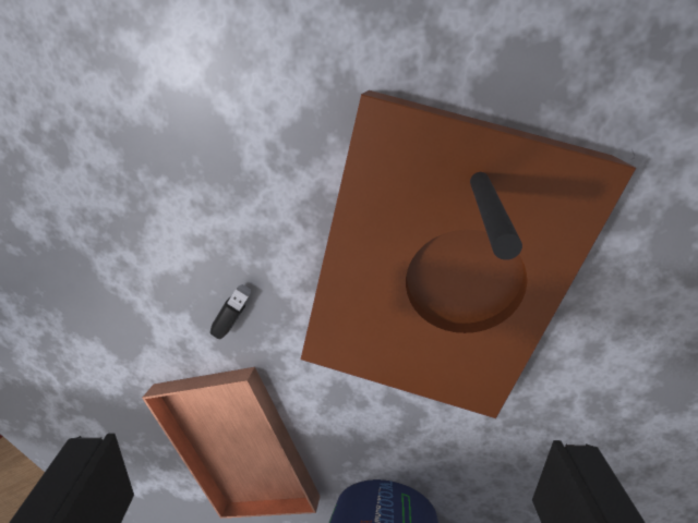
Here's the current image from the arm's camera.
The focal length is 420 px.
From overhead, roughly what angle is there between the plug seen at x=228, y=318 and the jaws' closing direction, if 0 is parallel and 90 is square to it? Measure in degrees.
about 59°
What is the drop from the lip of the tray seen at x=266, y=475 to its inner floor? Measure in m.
about 0.01 meters
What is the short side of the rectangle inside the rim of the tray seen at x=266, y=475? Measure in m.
about 0.08 meters
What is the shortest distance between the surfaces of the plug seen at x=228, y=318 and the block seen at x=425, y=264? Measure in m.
about 0.04 meters
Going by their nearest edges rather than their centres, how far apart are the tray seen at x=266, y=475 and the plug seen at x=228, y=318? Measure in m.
about 0.03 meters
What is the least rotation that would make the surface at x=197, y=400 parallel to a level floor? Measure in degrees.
about 0°
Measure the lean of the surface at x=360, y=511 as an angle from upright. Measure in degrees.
about 8°
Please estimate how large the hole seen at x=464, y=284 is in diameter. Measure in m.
about 0.05 meters
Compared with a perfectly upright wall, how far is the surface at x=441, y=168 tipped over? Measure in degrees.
about 90°
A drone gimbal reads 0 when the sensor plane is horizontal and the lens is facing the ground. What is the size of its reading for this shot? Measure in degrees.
about 27°
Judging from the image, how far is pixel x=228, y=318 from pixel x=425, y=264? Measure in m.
about 0.12 meters
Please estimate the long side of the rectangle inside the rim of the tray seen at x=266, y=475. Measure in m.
about 0.12 meters
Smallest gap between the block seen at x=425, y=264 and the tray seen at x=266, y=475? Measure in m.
about 0.05 meters
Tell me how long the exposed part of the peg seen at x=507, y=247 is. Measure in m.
about 0.07 meters
